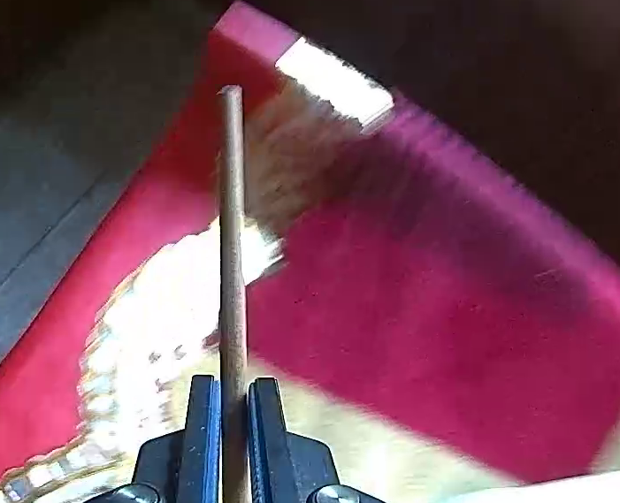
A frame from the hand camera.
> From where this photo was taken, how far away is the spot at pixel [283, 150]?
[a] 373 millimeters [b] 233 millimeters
b
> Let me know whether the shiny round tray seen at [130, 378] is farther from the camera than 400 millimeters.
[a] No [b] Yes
a
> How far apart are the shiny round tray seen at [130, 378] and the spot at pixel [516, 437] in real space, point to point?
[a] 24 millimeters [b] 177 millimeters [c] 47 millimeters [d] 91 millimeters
b
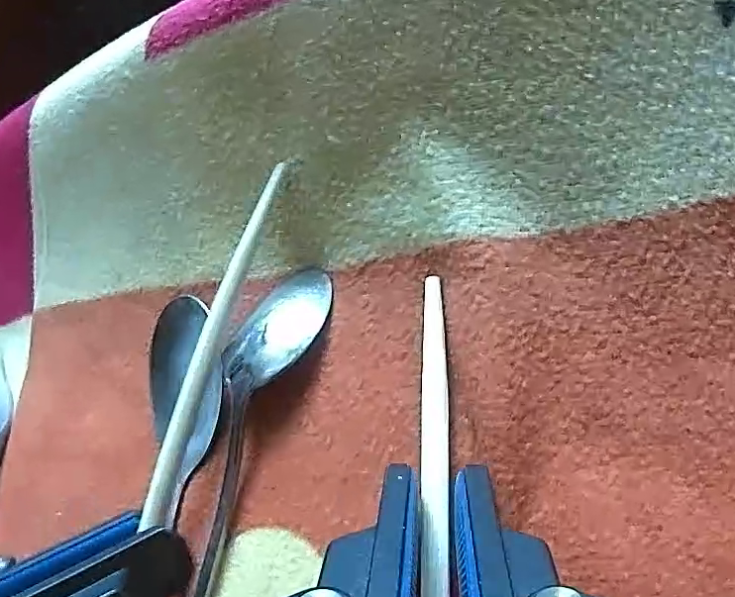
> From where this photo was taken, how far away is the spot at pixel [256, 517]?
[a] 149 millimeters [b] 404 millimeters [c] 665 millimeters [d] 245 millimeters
a
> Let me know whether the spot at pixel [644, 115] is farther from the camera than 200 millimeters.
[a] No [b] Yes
a
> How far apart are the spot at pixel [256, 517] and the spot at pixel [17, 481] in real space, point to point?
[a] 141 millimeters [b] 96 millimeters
a
